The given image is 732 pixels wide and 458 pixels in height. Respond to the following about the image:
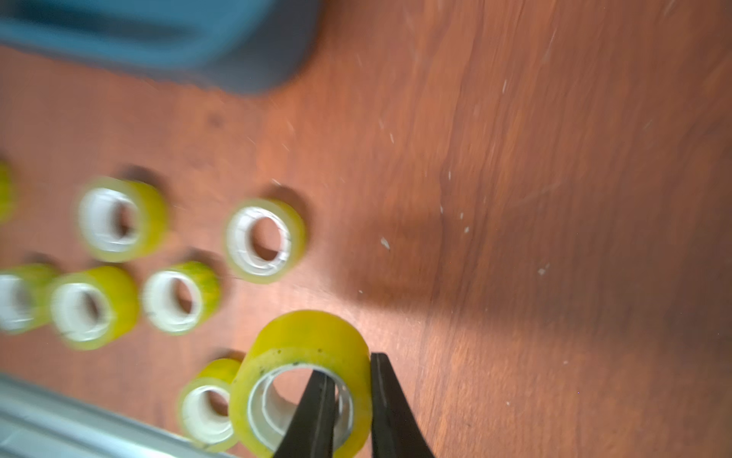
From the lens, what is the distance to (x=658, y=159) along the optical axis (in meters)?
0.130

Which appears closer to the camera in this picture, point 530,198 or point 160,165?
point 530,198

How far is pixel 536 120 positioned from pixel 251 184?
0.164 metres

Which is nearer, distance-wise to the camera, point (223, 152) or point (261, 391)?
point (261, 391)

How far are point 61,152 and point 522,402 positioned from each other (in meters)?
0.329

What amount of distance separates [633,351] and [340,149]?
0.191 metres

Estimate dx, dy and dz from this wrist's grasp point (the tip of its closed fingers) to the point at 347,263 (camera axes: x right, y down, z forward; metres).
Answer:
(-0.007, -0.030, 0.059)

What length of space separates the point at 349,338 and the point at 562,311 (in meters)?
0.129

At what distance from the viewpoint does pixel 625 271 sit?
0.136 meters

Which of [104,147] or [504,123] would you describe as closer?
[504,123]

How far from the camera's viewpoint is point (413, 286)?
0.150 m

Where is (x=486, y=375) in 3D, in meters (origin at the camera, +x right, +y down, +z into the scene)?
(0.075, 0.081, 0.149)

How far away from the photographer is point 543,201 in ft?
0.453

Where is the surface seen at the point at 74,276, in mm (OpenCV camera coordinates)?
(-177, 29, 160)

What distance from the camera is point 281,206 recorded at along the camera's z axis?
0.146 meters

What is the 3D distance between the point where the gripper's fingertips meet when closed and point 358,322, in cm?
6.1

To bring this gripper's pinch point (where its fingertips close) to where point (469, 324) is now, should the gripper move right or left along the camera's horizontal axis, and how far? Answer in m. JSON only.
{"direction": "right", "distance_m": 0.064}

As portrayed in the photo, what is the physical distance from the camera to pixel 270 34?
103 millimetres

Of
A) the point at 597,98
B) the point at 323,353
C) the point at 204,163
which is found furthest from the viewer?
the point at 204,163

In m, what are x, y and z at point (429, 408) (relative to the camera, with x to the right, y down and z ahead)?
(0.044, 0.103, 0.155)

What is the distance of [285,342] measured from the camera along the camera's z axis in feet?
0.254

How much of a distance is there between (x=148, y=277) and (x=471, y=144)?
0.218 metres

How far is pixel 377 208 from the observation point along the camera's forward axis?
0.149m

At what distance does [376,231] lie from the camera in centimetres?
15.0

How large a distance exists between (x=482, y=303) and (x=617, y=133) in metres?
0.107

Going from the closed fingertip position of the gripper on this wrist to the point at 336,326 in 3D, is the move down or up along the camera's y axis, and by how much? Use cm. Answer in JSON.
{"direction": "up", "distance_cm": 1.9}

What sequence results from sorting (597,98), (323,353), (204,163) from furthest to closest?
(204,163), (597,98), (323,353)
